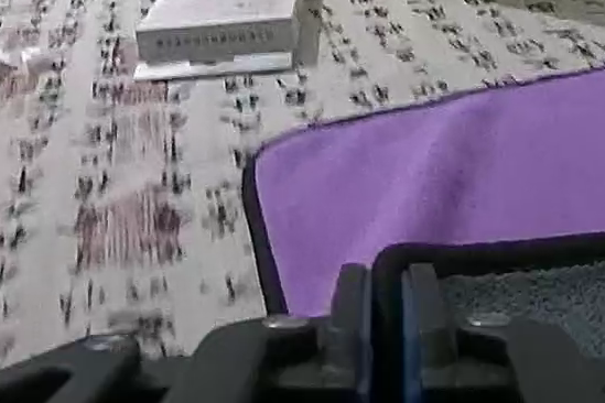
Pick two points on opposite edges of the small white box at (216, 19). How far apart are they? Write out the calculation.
Actual size ≈ 10.0 cm
Opposite edges: (139, 24), (300, 15)
Apparent size = √((300 − 139)² + (24 − 15)²) = 161 px
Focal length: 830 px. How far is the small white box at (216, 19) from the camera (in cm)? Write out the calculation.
Distance = focal length × actual size ÷ apparent size = 830 × 10.0 ÷ 161 = 51.6 cm
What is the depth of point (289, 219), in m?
0.32
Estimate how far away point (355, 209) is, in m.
0.32
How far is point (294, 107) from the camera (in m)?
0.42
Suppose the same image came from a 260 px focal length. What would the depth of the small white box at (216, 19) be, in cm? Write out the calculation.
Distance = focal length × actual size ÷ apparent size = 260 × 10.0 ÷ 161 = 16.1 cm
